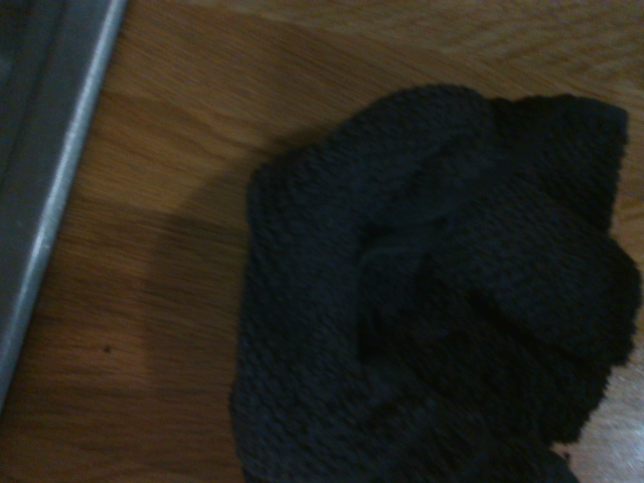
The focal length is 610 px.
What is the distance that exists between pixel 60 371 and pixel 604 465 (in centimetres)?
21.2

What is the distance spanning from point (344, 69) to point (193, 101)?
67 millimetres

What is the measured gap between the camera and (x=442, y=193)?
22.0cm

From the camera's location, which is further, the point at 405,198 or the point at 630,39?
the point at 630,39

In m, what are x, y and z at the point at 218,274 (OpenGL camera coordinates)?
(-0.043, -0.016, -0.251)

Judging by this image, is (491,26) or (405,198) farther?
(491,26)

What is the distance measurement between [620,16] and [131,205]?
0.23 metres

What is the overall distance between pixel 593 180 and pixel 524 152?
28 millimetres

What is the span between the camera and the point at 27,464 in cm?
23.5

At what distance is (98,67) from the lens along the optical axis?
0.27m

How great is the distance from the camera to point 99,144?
0.26 m

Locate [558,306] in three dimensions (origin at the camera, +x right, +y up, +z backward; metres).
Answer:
(0.081, -0.024, -0.212)

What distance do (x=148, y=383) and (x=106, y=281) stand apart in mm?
45

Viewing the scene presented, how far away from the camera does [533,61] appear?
26.8cm

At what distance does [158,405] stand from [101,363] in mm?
28

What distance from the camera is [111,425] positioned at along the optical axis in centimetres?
23.8

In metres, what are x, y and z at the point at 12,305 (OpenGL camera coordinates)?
(-0.121, -0.027, -0.241)

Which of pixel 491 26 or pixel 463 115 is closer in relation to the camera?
pixel 463 115

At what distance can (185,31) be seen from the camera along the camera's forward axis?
0.27 m

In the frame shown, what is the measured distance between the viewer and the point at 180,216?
0.840 feet

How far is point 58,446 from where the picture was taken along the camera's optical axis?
23.6cm
